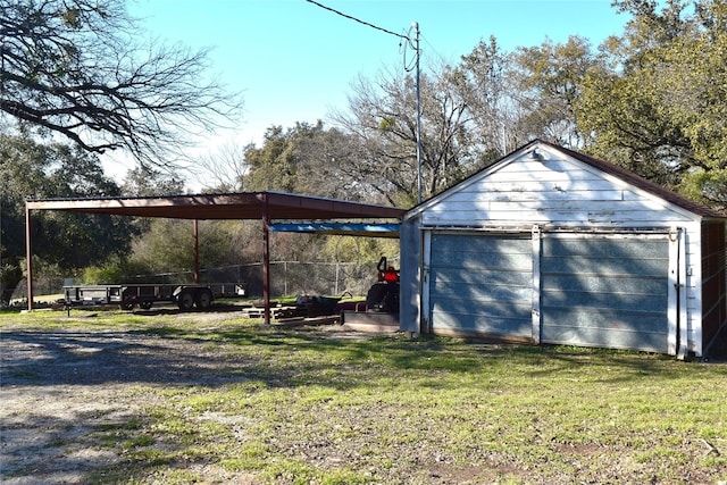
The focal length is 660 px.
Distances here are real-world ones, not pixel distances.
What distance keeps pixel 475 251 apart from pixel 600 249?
2.39m

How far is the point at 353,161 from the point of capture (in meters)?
36.4

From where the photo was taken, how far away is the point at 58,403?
775cm

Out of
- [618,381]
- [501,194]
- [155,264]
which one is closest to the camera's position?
[618,381]

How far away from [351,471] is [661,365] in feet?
23.7

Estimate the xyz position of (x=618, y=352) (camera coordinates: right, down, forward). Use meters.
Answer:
(4.50, 1.95, 11.69)

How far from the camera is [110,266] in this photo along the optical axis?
28.6 meters

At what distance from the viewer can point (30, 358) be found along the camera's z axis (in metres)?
11.1

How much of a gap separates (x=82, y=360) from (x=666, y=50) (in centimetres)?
1976

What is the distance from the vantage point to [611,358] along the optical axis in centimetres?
1122

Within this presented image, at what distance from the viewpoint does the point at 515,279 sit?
12758mm

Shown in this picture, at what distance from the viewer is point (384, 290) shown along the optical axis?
15273 mm

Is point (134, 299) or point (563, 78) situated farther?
point (563, 78)

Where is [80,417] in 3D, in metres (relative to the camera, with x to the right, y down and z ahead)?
(-3.03, 1.87, 7.09)

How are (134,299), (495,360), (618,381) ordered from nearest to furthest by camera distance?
(618,381) → (495,360) → (134,299)

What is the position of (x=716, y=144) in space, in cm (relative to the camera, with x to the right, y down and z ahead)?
(948, -263, 1778)

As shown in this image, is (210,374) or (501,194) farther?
(501,194)

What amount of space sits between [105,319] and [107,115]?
5.25 m

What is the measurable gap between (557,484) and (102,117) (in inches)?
569

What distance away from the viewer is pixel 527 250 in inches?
498

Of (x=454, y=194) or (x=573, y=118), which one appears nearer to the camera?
(x=454, y=194)

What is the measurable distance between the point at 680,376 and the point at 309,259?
949 inches

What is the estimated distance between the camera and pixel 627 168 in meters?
22.4
